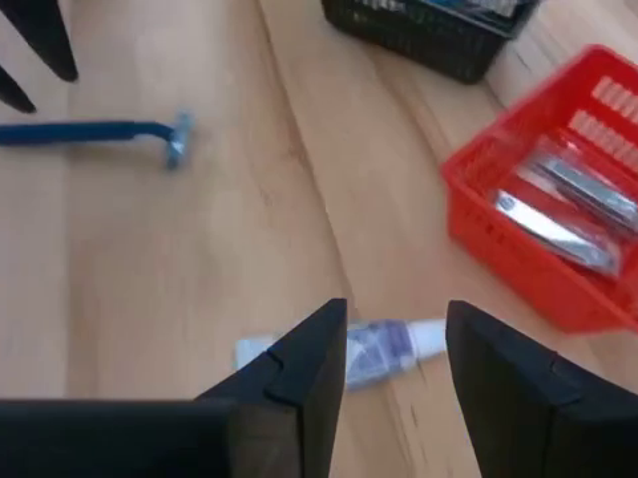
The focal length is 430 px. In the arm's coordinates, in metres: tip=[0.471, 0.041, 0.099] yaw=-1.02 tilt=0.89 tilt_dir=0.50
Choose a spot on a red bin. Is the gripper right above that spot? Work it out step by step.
Red bin: at (596, 211)
Going straight down, the gripper lands at: (372, 394)
Error right in the image: about 0.135 m
Error up in the image: about 0.106 m
Image right, in the arm's axes = (cos(yaw), sin(yaw)) = (cos(-1.02), sin(-1.02)) = (0.523, -0.852)
Image up, in the arm's axes = (-sin(yaw), cos(yaw)) = (0.852, 0.523)
Move = error right * image right + error up * image up = 0.135 * (0.523, -0.852) + 0.106 * (0.852, 0.523) = (0.161, -0.060) m
Goal = tip + move = (0.471, 0.041) + (0.161, -0.060) = (0.632, -0.019) m
Length of the move = sqrt(0.161^2 + (-0.060)^2) = 0.172 m
Lined up (within 0.02 m)? 0.172 >= 0.02, so no
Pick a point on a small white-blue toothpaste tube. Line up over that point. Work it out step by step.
Small white-blue toothpaste tube: at (358, 352)
Going straight down, the gripper lands at: (372, 394)
Error right in the image: about -0.007 m
Error up in the image: about 0.015 m
Image right, in the arm's axes = (cos(yaw), sin(yaw)) = (cos(-1.02), sin(-1.02)) = (0.523, -0.852)
Image up, in the arm's axes = (-sin(yaw), cos(yaw)) = (0.852, 0.523)
Move = error right * image right + error up * image up = -0.007 * (0.523, -0.852) + 0.015 * (0.852, 0.523) = (0.009, 0.014) m
Goal = tip + move = (0.471, 0.041) + (0.009, 0.014) = (0.480, 0.055) m
Length of the move = sqrt(0.009^2 + 0.014^2) = 0.017 m
Lined up before the move (within 0.02 m)? 0.017 < 0.02, so yes
